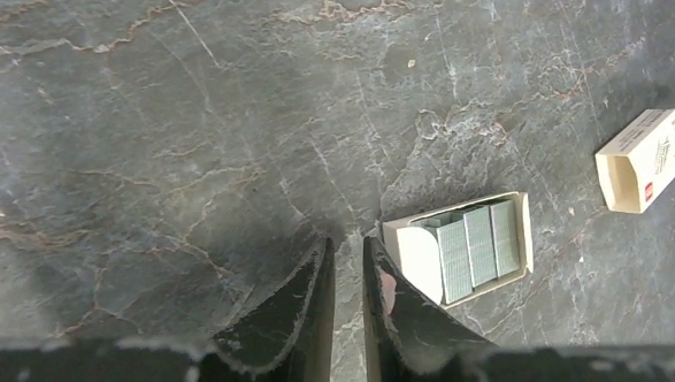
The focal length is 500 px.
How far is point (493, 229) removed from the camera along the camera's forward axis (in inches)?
6.85

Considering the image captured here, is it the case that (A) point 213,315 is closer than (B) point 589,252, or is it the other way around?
(A) point 213,315

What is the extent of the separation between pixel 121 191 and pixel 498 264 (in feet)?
0.409

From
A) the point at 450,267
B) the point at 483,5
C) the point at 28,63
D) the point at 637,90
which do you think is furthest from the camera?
the point at 637,90

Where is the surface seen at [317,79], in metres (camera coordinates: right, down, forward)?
(-0.006, -0.034, 0.150)

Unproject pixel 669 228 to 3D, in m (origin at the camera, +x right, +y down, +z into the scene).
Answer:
(0.186, 0.021, 0.271)

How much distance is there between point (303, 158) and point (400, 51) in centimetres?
5.2

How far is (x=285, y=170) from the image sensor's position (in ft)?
0.478

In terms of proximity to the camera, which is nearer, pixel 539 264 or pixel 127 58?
pixel 127 58

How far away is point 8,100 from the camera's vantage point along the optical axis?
0.110 metres

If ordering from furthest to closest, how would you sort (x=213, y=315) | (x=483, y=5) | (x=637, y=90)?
(x=637, y=90), (x=483, y=5), (x=213, y=315)

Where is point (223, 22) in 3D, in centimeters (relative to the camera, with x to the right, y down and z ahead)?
(-3.1, -4.5, 13.5)

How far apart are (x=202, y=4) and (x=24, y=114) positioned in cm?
5.1

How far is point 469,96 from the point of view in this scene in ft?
0.604

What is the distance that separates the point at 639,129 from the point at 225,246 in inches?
8.13

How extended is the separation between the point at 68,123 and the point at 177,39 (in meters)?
0.034

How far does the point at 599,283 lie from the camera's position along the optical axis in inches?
9.25

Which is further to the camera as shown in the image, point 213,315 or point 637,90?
point 637,90

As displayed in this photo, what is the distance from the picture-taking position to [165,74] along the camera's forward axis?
12.7 cm

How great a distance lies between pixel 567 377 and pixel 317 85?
0.127 metres

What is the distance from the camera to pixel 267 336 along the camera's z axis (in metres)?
0.079

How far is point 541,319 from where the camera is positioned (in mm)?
211

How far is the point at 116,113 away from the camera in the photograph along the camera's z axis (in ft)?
0.400
